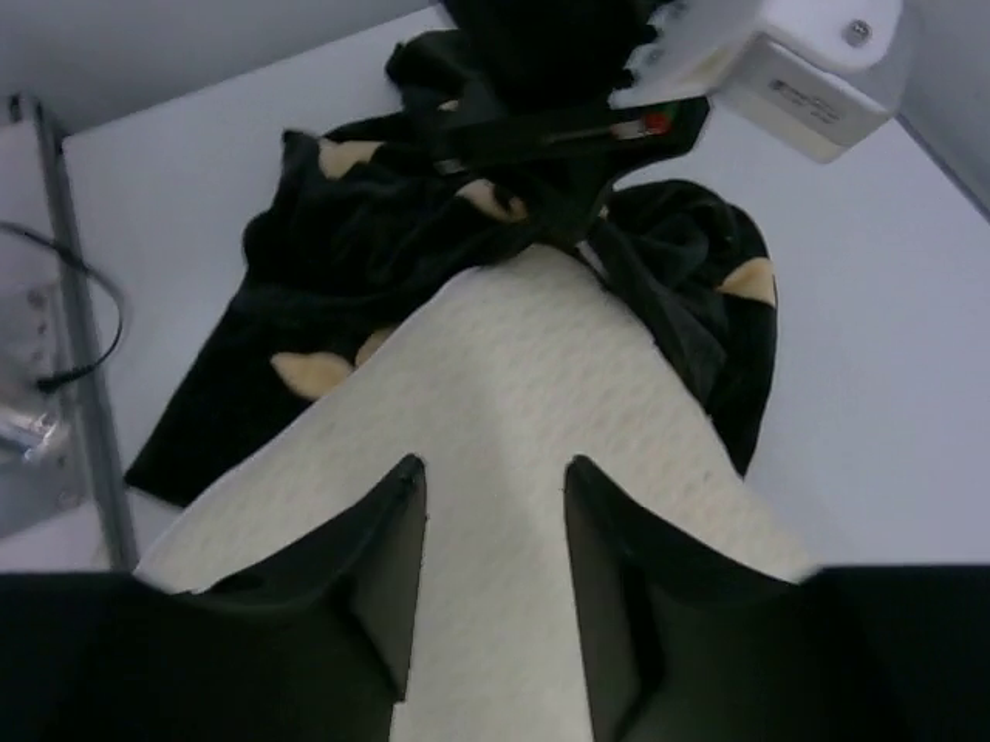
What's the distance between the gripper's fingertips and the black fabric seen at (345, 254) in centimeters? Reply in plain English.
Distance from the fingertips to the black fabric seen at (345, 254): 35.3 cm.

